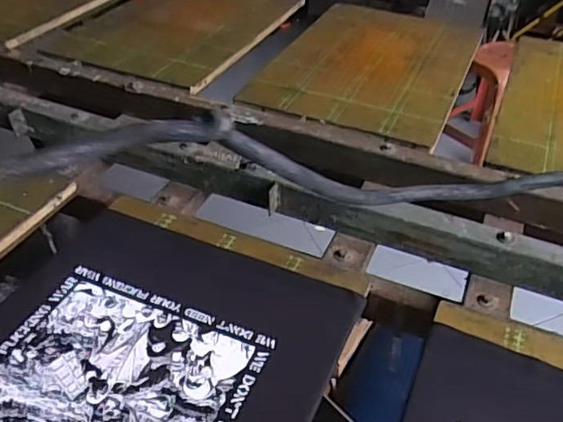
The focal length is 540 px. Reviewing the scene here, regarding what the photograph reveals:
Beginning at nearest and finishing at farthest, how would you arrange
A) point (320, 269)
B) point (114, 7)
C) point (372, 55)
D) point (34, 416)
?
point (34, 416) < point (320, 269) < point (372, 55) < point (114, 7)

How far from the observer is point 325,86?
1084mm

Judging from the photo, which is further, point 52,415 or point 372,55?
point 372,55

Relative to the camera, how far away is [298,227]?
101.2 centimetres

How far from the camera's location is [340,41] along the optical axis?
1240mm

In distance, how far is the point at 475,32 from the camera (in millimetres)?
1296

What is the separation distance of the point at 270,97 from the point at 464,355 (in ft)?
2.062

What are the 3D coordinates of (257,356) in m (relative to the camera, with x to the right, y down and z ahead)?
(-0.027, 0.163, 0.601)

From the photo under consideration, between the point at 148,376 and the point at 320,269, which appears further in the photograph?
the point at 320,269

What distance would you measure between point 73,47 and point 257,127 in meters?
0.570

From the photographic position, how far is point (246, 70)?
45.13 inches

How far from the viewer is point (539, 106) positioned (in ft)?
3.478

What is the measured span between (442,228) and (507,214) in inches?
6.16

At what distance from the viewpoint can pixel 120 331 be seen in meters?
0.627

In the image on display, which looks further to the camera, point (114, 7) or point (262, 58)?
point (114, 7)

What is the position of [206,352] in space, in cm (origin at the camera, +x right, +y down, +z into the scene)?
(-8.4, 15.9, 60.7)

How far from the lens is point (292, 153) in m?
0.900

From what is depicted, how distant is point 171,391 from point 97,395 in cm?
7.6

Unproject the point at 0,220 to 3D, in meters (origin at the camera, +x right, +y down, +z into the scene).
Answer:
(-0.394, 0.013, 0.767)

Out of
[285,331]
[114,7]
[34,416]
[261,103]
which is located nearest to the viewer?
[34,416]

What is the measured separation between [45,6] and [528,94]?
1159mm

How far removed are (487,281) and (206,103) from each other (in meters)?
0.544

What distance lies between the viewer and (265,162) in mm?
195
